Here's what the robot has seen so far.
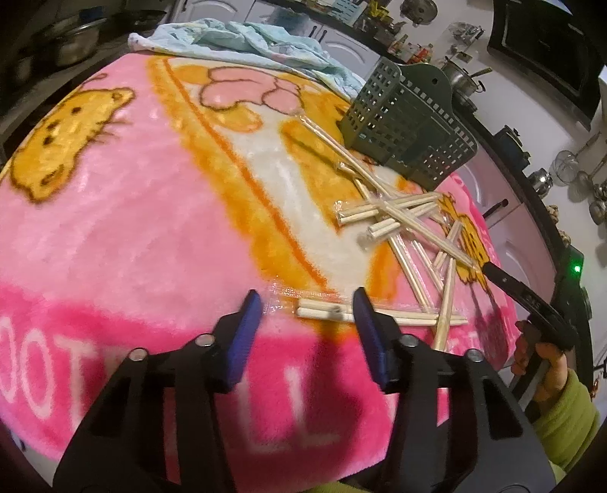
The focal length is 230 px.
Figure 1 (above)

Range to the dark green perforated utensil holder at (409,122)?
roughly 0.232 m
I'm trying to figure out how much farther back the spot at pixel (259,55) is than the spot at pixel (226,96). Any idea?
roughly 0.107 m
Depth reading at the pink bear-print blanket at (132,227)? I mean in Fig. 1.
roughly 0.106 m
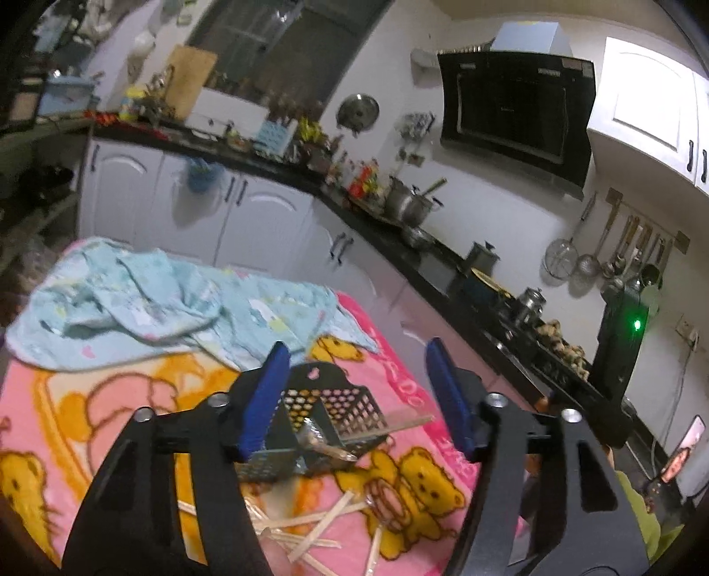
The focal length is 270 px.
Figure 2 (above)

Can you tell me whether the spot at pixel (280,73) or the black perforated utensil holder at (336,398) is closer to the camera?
the black perforated utensil holder at (336,398)
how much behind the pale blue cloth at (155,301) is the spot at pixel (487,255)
roughly 0.677 m
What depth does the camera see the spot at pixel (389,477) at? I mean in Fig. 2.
roughly 0.340 m
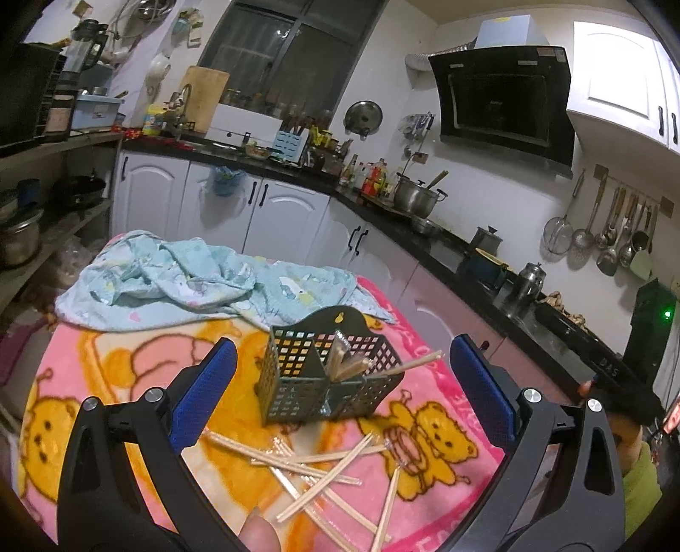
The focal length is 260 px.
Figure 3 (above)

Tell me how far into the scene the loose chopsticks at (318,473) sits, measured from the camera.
roughly 0.246 m
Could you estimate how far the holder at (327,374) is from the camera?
roughly 0.280 m
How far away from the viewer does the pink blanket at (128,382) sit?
roughly 0.241 m
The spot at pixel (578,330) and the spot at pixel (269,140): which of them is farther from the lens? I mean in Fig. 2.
the spot at pixel (269,140)
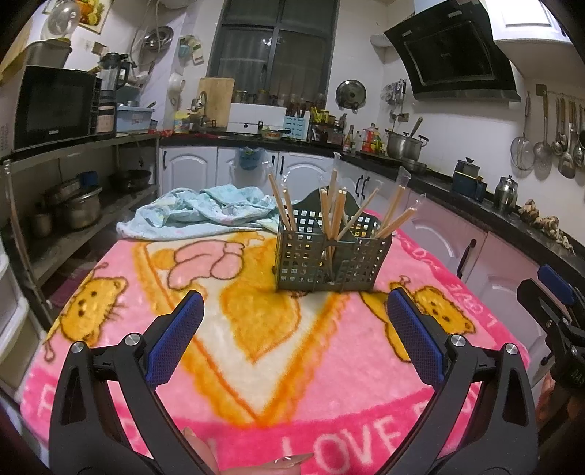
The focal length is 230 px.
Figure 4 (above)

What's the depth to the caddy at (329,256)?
roughly 0.341 m
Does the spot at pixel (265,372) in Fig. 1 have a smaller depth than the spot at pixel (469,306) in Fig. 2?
yes
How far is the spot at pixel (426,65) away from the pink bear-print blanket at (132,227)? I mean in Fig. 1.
roughly 0.368 m
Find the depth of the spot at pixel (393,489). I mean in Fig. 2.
roughly 0.322 m
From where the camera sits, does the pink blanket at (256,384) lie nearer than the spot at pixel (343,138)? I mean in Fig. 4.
yes
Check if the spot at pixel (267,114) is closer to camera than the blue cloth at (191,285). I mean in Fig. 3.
no
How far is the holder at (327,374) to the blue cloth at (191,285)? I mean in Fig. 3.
roughly 0.329 m
